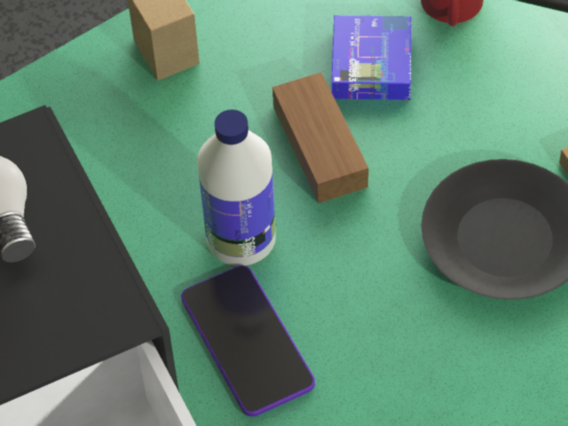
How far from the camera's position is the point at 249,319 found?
1.681 meters

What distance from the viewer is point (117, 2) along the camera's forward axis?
3.051 meters

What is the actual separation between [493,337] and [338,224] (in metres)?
0.192

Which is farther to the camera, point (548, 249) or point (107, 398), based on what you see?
point (548, 249)

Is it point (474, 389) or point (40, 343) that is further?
point (474, 389)

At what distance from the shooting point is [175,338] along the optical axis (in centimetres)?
168.1

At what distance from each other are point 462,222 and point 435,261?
0.214 ft

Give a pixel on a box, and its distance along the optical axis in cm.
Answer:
(371, 58), 183.0 cm

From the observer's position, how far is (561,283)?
1679 mm

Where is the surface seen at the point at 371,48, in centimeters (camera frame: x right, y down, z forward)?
(8.9, -16.8, 183.8)

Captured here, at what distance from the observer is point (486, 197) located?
1755 millimetres

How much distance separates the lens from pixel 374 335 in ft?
5.500

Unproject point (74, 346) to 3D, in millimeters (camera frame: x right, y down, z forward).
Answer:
(-143, 91, 1223)

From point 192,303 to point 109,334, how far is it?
465mm

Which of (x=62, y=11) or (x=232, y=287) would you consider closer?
(x=232, y=287)

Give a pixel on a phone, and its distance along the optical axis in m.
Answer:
[248, 341], 1.667 m

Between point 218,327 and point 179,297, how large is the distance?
0.181 ft

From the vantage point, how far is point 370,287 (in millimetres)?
1707

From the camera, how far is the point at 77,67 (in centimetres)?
187.0
